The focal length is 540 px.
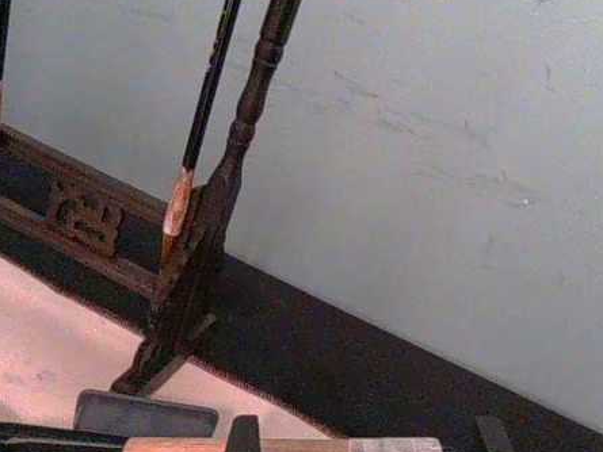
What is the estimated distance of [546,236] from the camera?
0.40 metres

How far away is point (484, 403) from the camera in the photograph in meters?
0.41

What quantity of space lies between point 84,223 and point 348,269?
22.5 centimetres

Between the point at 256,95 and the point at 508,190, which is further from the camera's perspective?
the point at 508,190

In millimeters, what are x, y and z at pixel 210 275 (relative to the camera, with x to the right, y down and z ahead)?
(-52, 29, 313)

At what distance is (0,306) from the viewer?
1.117 feet

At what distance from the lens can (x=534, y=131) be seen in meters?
0.38

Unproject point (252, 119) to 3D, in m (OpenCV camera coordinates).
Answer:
(-0.023, -0.052, 0.269)

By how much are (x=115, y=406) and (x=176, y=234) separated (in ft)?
0.30

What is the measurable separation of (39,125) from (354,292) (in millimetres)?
340

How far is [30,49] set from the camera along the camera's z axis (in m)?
0.51

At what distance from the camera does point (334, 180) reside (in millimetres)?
448

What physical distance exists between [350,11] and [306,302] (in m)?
0.23

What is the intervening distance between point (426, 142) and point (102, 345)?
0.27m

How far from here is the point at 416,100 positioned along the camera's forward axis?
1.337 feet

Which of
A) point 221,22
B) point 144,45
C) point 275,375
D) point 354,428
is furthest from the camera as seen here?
point 144,45

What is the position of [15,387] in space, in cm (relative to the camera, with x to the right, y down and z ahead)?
(-15.2, 8.7, 29.0)

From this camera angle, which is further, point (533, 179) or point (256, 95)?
point (533, 179)

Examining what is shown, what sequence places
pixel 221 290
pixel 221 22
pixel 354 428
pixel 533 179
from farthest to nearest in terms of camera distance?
pixel 221 290 > pixel 533 179 > pixel 354 428 > pixel 221 22

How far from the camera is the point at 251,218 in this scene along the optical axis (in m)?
0.48

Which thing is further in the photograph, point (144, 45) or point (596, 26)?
point (144, 45)

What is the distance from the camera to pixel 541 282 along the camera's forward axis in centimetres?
41.2

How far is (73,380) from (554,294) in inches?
13.78
